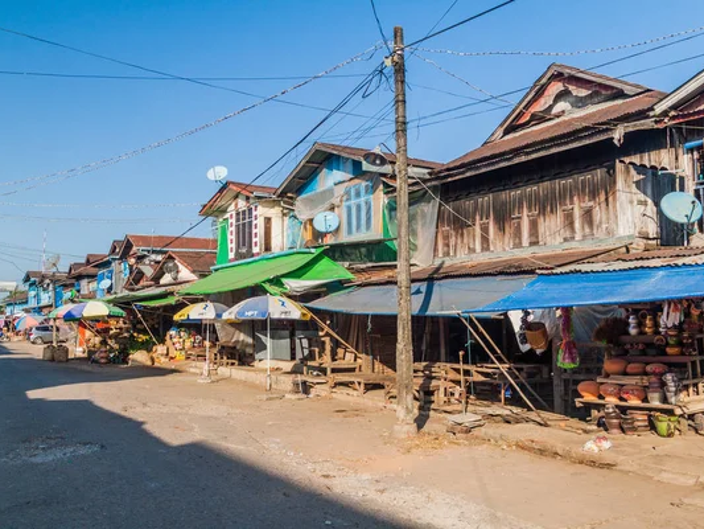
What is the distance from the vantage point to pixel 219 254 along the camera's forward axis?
26.1m

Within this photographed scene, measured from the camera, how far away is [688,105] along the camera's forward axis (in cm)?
1137

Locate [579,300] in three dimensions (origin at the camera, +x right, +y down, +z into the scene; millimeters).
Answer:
(3338, 533, 9196)

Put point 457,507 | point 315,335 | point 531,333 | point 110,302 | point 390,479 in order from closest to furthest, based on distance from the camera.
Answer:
point 457,507 → point 390,479 → point 531,333 → point 315,335 → point 110,302

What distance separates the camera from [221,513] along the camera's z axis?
6669 mm

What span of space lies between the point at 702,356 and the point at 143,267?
31058 millimetres

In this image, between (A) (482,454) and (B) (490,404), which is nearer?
(A) (482,454)

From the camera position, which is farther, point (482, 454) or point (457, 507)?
point (482, 454)

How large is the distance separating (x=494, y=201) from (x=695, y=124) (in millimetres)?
4988

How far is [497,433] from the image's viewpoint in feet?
34.7

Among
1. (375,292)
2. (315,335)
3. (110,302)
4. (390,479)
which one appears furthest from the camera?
(110,302)

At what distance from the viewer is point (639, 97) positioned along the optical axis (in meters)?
14.9

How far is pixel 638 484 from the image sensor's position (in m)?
7.74

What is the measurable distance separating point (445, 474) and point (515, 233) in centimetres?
765

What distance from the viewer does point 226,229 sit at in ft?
83.9

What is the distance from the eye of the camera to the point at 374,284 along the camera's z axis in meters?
16.5

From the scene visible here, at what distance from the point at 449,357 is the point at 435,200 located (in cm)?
428

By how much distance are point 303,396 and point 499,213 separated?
7.01 m

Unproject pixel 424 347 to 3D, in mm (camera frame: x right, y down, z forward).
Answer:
(1904, 2162, 16448)

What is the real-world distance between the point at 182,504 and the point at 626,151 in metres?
10.5

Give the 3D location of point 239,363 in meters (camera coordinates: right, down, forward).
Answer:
(-4.38, 3.84, 24.58)

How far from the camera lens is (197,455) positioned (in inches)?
378

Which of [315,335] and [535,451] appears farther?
[315,335]
